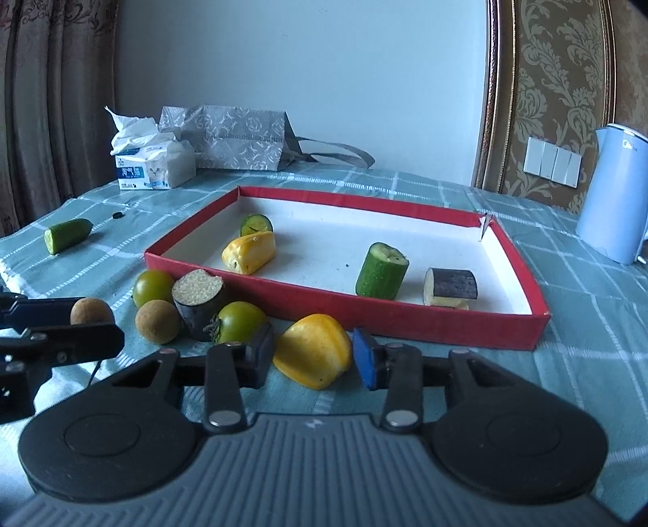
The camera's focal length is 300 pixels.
does the red tray @ (405, 320) exceed 270mm in distance from the camera
Yes or no? no
Which one is more distant from the lens: pixel (229, 166) or pixel (522, 428)? pixel (229, 166)
Distance between pixel (372, 174) and the red tray @ (405, 320) please
I need it in millimeters. 464mm
So how far away from us is pixel (350, 22) in this picture? I need it in millimeters. 612mm
I need to know which of pixel (467, 176) and pixel (372, 174) is farther from the camera. pixel (467, 176)
What is the distance between the camera and pixel (456, 107)? I need it in millimeters. 641mm
